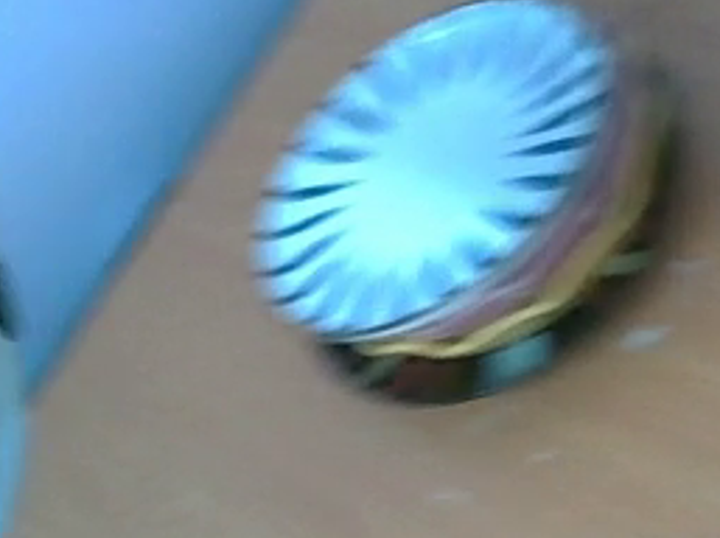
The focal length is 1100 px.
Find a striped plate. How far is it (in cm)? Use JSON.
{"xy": [441, 152], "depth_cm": 54.4}
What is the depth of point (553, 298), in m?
0.482
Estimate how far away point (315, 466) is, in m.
0.574
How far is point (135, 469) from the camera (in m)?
0.663
